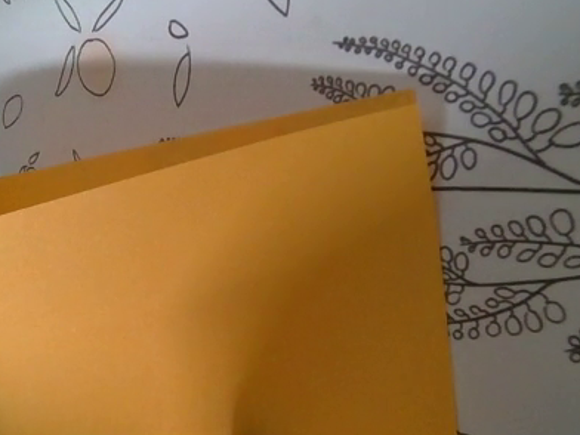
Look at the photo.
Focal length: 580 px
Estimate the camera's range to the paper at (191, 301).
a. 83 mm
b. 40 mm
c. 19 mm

a

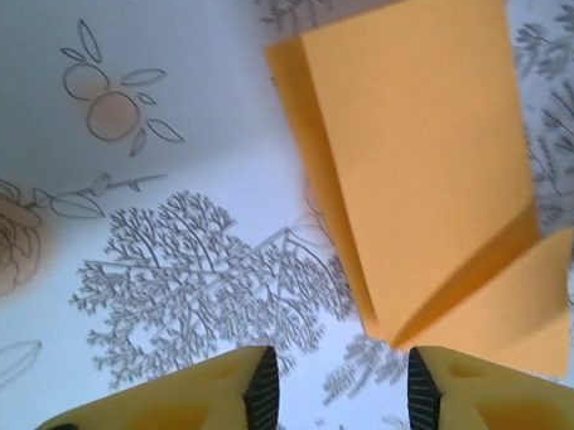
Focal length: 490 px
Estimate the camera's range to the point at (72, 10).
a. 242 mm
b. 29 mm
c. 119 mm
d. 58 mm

c

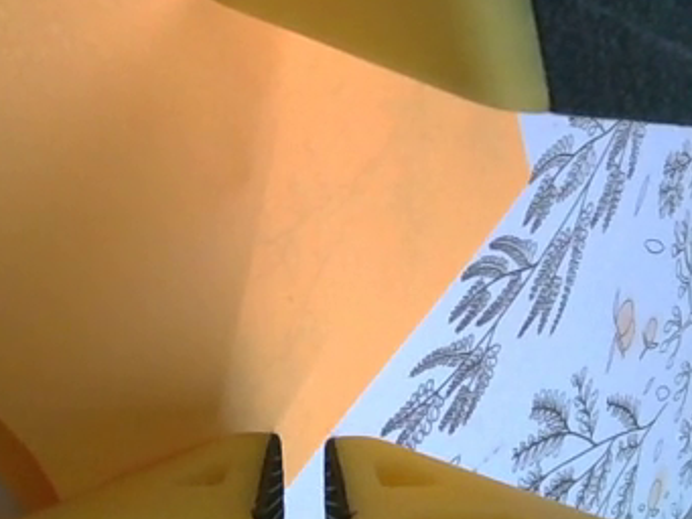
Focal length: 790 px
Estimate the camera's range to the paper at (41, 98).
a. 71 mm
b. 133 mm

a

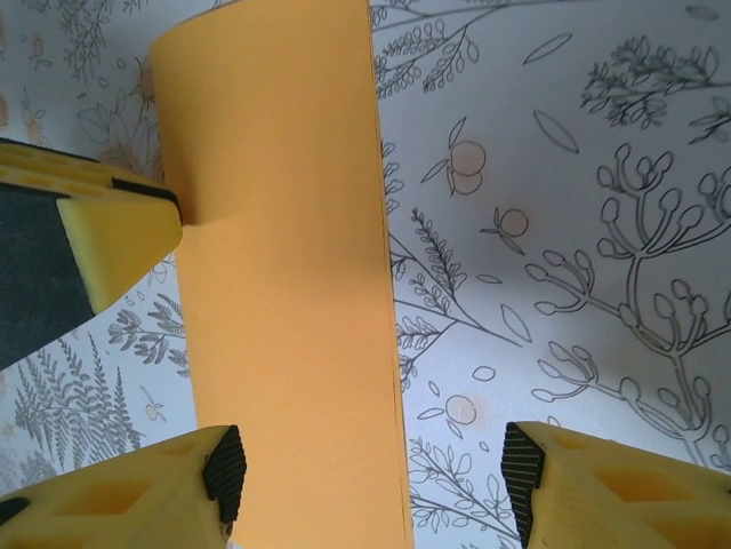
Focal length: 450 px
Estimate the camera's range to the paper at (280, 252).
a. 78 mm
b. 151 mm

b

